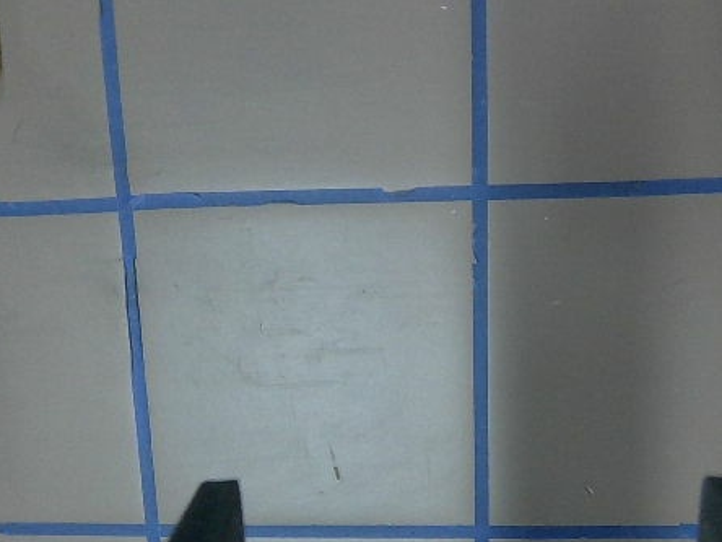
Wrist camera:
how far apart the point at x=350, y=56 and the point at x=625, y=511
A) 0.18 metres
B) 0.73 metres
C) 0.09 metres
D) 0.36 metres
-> D
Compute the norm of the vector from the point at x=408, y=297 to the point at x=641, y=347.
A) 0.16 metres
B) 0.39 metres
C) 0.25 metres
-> A
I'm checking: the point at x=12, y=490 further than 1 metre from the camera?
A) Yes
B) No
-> B
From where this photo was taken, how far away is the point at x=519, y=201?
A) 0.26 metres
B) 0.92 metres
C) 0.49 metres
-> C
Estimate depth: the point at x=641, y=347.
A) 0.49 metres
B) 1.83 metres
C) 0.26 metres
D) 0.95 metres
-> A
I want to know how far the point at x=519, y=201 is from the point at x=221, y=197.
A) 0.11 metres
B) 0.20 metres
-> B
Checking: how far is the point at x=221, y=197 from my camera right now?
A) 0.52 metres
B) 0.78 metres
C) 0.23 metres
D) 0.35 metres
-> A
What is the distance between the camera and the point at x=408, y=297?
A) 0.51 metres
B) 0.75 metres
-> A
